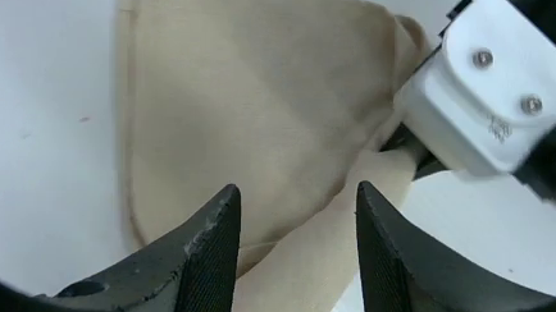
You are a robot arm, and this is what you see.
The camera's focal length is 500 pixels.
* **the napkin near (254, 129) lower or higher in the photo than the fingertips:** higher
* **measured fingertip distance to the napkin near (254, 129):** 15.5 cm
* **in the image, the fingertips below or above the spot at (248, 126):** below
